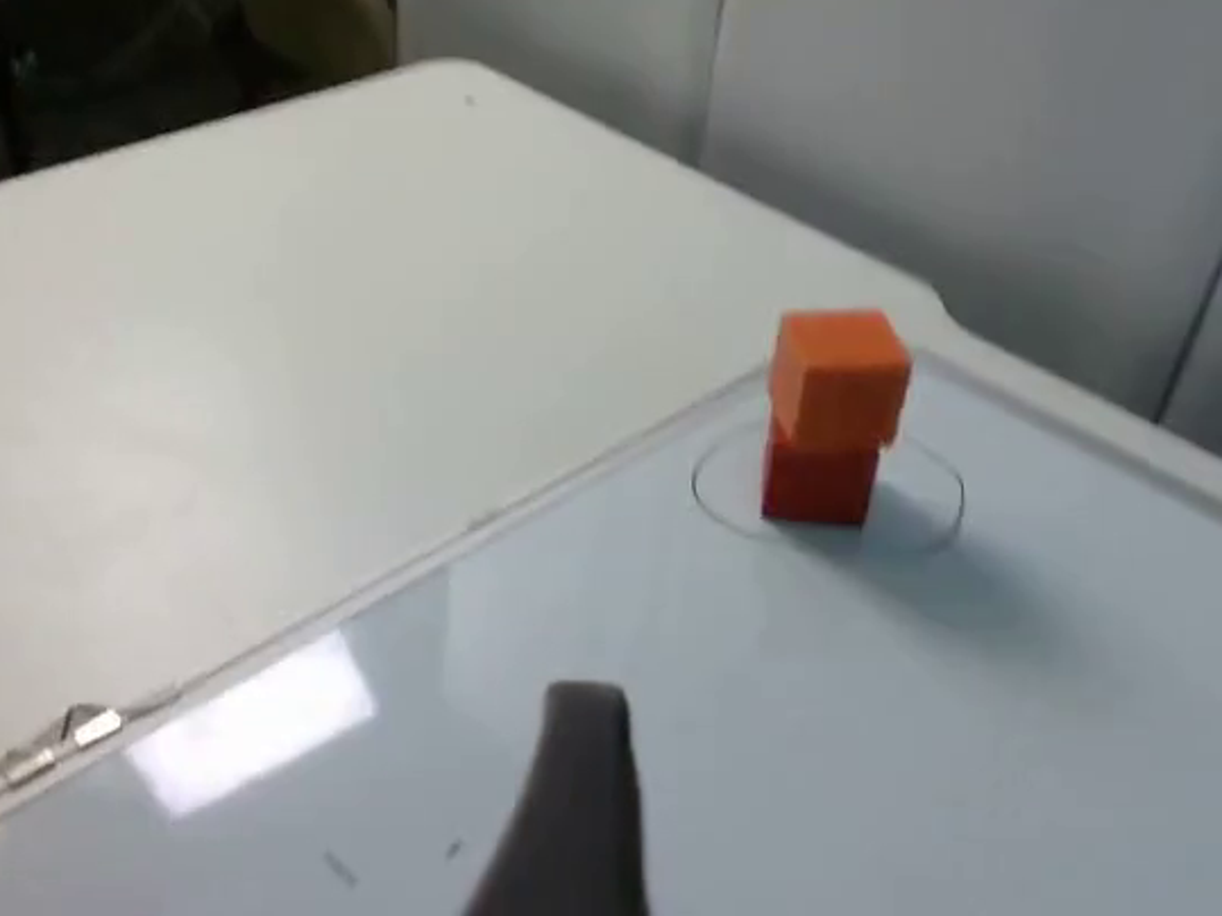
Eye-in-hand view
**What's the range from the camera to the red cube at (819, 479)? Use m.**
0.657 m

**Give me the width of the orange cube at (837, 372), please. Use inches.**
2.5 in

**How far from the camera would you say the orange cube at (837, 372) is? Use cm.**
61.6 cm

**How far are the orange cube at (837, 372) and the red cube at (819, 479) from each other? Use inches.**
2.5 in

